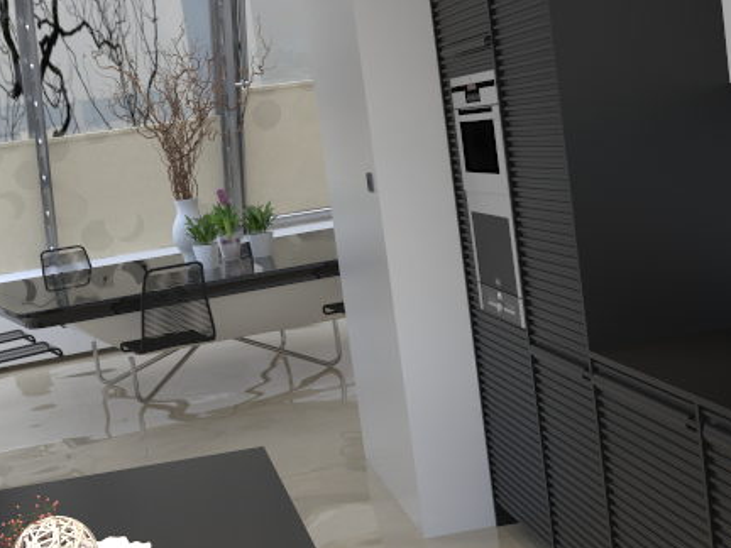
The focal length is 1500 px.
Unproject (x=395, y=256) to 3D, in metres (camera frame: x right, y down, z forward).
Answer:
(0.11, -0.06, 5.43)

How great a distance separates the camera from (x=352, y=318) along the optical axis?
6.70 meters

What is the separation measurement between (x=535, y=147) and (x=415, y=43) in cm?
118

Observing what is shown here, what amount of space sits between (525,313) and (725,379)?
1.27 m

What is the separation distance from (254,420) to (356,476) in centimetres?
170

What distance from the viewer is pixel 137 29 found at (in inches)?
464

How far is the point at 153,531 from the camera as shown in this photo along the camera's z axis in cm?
279

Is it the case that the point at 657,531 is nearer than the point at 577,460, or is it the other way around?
the point at 657,531

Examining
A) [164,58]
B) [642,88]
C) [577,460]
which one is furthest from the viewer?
[164,58]

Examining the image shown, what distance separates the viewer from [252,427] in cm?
807

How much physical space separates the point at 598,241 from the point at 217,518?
5.39 ft

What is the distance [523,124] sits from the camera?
4458 millimetres

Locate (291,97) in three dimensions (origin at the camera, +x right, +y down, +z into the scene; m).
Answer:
(-0.61, -1.46, 12.43)

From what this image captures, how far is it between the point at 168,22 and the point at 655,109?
8.28m

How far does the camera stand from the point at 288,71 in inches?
489

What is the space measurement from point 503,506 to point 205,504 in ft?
8.68

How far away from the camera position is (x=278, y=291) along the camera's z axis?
9086 mm

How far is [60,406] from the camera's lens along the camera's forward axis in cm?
957

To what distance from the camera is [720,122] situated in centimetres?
411

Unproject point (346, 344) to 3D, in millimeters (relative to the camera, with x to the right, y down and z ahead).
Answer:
(-139, 498, 10596)

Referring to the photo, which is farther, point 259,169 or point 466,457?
point 259,169

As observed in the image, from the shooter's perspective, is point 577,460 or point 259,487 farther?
point 577,460

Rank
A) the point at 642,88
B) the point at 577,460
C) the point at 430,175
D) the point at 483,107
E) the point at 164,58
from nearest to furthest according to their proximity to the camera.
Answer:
the point at 642,88
the point at 577,460
the point at 483,107
the point at 430,175
the point at 164,58
